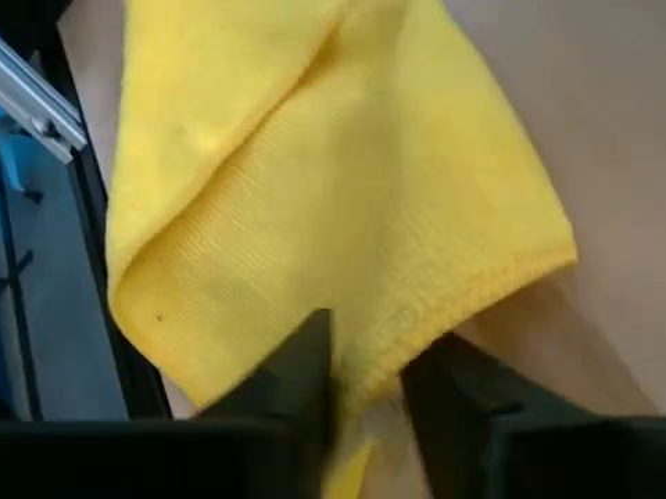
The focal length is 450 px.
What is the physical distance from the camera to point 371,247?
121 mm

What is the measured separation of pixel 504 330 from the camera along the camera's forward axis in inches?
4.54

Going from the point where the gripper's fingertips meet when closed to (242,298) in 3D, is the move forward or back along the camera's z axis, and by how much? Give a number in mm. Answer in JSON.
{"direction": "forward", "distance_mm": 36}

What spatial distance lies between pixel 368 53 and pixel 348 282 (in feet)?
0.233

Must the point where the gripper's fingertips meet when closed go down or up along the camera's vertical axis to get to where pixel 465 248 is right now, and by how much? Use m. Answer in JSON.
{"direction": "up", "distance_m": 0.019}

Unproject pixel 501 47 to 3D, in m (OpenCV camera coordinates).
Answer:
(0.049, -0.059, 0.131)

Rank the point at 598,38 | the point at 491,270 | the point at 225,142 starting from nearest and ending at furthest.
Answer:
1. the point at 491,270
2. the point at 598,38
3. the point at 225,142

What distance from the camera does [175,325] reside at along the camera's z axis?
156 mm

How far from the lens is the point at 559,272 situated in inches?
4.40

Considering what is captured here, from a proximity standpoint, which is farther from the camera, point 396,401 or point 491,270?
point 396,401

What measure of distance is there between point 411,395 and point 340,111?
8.6 cm

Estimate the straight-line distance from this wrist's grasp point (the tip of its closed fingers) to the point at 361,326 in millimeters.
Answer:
3

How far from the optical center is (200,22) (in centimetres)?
17.4

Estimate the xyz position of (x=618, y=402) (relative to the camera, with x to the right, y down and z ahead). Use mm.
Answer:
(64, 34, 100)

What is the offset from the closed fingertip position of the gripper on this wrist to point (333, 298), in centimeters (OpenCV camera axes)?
(-0.9, -0.5, 2.0)

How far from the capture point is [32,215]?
199.7 centimetres

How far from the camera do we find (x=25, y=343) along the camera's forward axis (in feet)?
5.936

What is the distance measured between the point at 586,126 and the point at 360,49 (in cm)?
6.9

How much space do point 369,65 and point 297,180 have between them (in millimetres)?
41

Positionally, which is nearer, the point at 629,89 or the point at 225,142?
the point at 629,89

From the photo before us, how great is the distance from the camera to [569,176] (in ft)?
0.378

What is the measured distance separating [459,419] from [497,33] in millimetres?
114

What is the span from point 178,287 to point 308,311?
52mm

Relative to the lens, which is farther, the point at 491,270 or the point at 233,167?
the point at 233,167

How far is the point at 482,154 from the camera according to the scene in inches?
4.13

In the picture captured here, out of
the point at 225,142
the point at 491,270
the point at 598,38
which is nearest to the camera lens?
the point at 491,270

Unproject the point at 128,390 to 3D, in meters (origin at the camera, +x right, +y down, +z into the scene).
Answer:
(-0.082, 0.056, 0.178)
